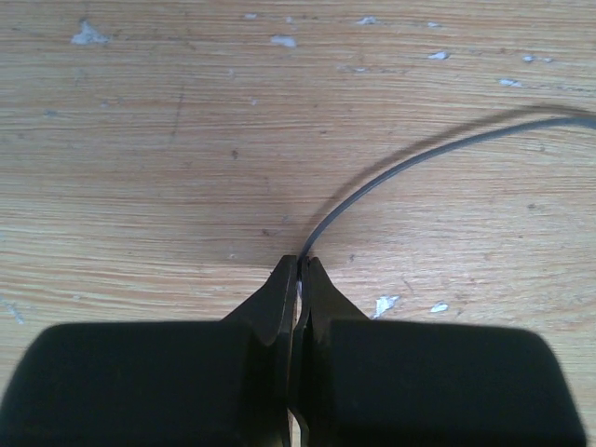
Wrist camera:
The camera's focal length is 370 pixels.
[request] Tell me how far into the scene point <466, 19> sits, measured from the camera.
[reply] It's 0.118 m away.
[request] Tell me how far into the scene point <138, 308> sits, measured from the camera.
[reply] It's 0.166 m away.
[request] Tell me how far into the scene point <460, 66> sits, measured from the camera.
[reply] It's 0.123 m away.
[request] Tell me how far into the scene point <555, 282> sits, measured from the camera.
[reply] It's 0.153 m away.
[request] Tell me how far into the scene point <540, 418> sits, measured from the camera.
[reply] It's 0.029 m away.
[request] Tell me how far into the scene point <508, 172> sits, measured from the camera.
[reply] It's 0.136 m away.
